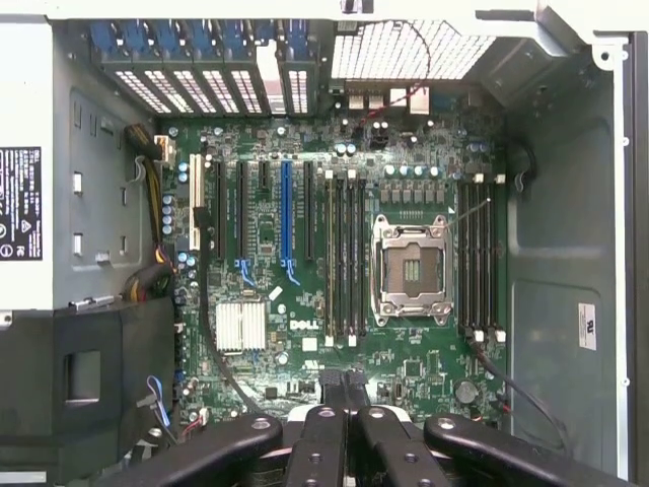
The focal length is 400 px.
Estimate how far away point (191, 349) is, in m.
0.367
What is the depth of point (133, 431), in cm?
26.8
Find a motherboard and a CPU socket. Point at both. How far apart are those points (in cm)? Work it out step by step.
Motherboard: pixel (359, 230), depth ≈ 37.0 cm
CPU socket: pixel (411, 269), depth ≈ 37.0 cm
Gap in the image plane ≈ 6.0 cm
Depth gap = 37.0 - 37.0 = 0.0 cm
Total distance = √(gap in the image plane² + depth gap²) = √(6.0² + 0.0²) = 6.0 cm
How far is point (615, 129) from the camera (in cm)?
23.0
